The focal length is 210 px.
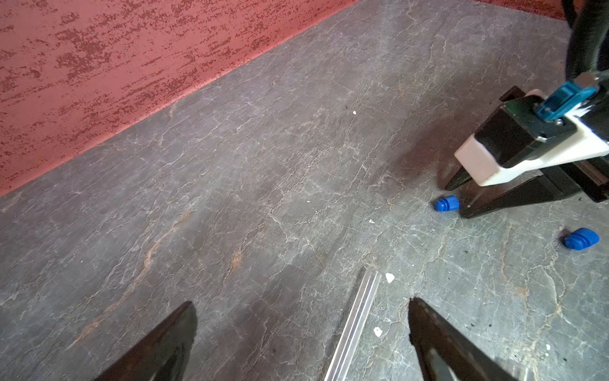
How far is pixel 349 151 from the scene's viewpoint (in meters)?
0.31

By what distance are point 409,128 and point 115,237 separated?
17.17 inches

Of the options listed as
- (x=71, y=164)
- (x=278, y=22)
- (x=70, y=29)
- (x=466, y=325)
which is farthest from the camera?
(x=278, y=22)

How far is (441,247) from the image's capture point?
22.9cm

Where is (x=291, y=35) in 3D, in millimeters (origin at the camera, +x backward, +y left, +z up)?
(-518, 28, 348)

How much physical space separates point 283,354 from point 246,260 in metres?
0.10

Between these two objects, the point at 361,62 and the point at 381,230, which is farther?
the point at 361,62

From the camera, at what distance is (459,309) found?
7.86 inches

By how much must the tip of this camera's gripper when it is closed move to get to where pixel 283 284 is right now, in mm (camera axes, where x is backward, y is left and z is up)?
(-134, 21, -44)

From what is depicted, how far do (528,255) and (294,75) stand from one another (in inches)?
16.82

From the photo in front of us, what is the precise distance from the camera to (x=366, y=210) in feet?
0.86

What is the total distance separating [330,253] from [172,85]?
44.5 cm

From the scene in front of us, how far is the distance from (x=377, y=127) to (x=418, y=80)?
133 mm

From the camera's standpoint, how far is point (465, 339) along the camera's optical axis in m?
0.07

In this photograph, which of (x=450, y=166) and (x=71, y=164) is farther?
(x=71, y=164)

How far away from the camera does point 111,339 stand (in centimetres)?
22.1

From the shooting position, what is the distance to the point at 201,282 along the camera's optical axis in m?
0.24

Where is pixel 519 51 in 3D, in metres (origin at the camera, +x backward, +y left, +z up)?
(-0.383, -0.388, 0.231)

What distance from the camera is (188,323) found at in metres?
0.09

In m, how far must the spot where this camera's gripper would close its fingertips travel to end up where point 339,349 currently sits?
0.14

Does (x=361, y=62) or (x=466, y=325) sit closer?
(x=466, y=325)

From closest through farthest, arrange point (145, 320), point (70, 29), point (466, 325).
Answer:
point (466, 325) < point (145, 320) < point (70, 29)

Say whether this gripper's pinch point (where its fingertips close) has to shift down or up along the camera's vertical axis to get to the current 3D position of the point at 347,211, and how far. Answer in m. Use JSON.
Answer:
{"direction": "up", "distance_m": 0.025}

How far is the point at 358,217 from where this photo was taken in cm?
25.8

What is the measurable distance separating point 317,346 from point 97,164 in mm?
436

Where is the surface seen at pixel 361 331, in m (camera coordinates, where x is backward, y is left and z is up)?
(-0.200, -0.054, -0.124)

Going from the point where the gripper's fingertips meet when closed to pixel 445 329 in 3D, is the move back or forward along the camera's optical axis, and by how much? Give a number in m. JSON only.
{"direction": "back", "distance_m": 0.021}
